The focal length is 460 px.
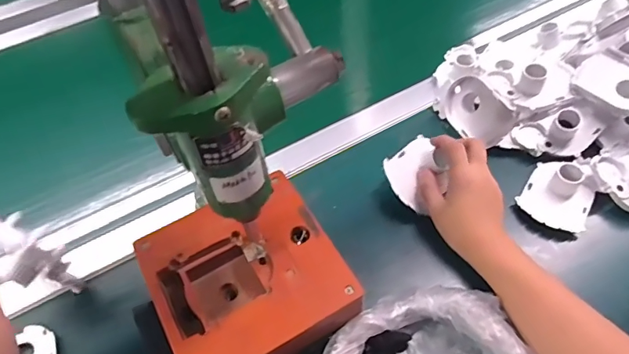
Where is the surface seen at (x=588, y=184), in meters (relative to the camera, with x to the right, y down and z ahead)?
(0.288, 0.008, 0.471)

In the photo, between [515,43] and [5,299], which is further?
[515,43]

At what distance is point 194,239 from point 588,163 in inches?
16.05

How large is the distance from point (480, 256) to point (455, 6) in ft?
1.875

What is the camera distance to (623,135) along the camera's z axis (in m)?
0.491

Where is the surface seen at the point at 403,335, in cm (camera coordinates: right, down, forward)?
(8.0, 14.2, 40.3)

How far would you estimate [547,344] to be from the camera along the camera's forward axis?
369mm

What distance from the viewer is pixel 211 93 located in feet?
0.766

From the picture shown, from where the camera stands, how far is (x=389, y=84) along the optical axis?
3.378 feet

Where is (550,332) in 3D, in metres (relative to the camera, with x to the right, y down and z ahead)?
(0.196, 0.129, 0.368)

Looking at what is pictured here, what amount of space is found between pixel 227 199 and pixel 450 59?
0.423m

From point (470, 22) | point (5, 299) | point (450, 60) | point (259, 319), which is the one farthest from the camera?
point (470, 22)

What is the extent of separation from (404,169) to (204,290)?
0.232 meters

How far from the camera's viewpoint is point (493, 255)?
41.6cm

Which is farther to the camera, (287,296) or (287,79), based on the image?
(287,296)

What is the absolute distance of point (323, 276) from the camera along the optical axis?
0.379m

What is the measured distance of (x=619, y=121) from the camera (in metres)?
0.488

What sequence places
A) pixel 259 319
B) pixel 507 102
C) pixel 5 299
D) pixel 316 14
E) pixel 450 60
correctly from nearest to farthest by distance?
1. pixel 259 319
2. pixel 5 299
3. pixel 507 102
4. pixel 450 60
5. pixel 316 14

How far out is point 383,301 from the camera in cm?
40.7

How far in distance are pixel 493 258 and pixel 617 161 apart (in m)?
0.181

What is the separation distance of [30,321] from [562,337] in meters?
0.481

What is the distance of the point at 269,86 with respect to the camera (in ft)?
0.928

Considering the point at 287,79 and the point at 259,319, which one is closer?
the point at 287,79
